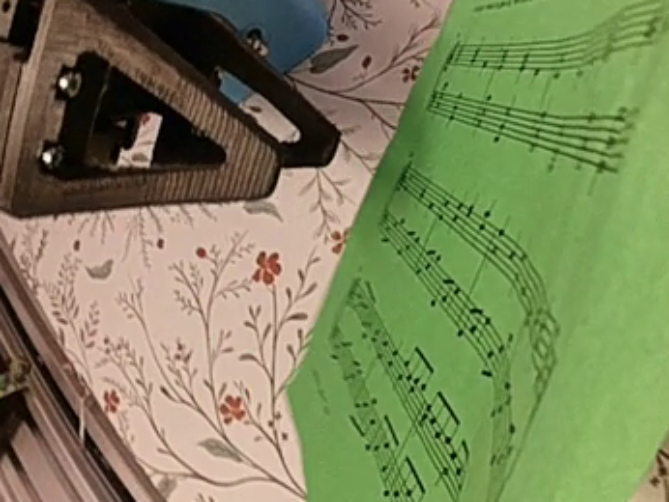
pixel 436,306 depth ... 0.149 m
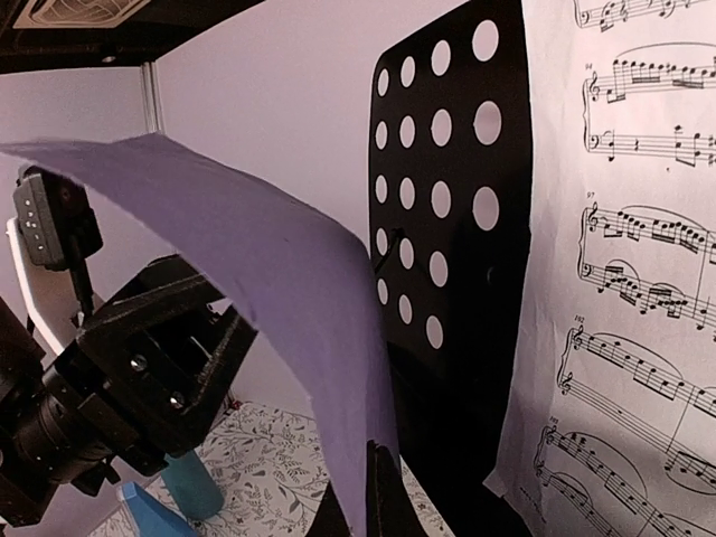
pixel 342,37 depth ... 0.545 m
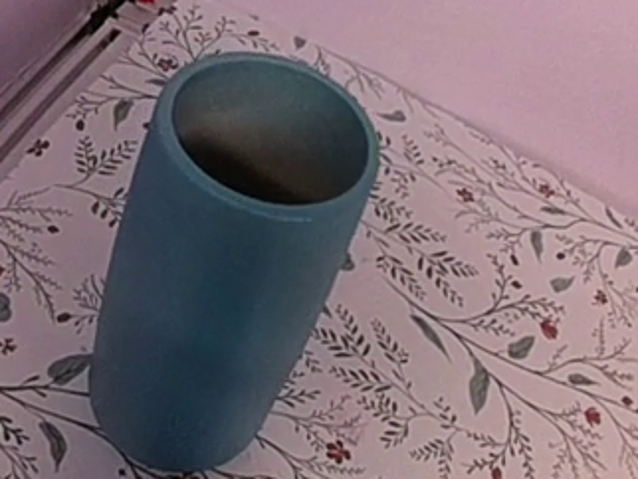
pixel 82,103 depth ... 0.461 m
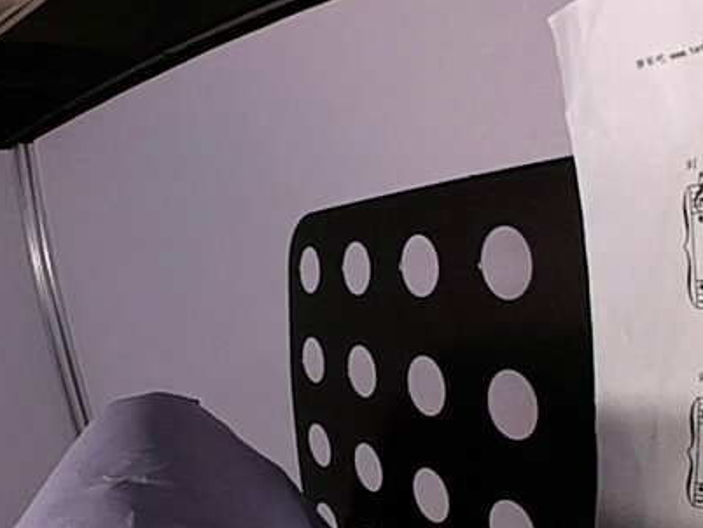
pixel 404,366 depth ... 0.223 m
